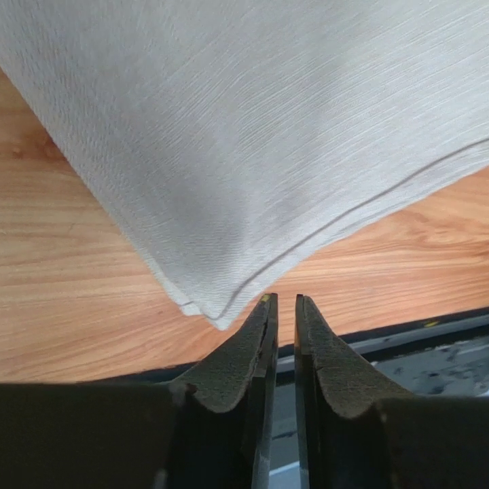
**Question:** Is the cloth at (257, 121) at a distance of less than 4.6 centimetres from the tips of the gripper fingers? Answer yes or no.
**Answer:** No.

